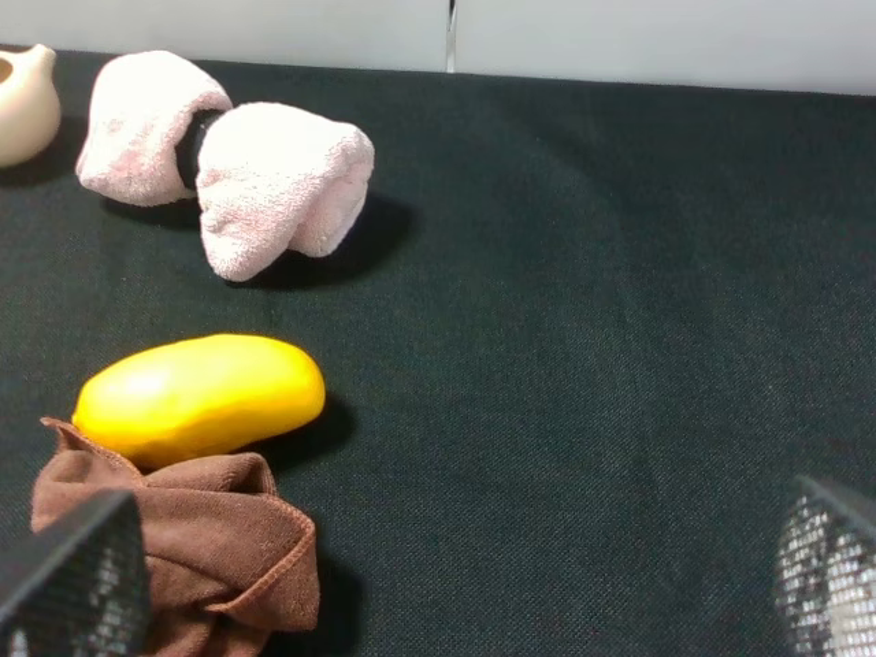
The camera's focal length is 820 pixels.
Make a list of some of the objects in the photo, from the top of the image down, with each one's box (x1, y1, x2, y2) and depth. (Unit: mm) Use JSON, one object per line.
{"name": "pink towel", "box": [75, 51, 231, 207], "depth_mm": 516}
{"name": "pink towel", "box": [197, 103, 375, 281], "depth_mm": 487}
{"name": "yellow mango", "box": [73, 334, 326, 469], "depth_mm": 397}
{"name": "brown cloth", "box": [31, 419, 319, 657], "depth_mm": 350}

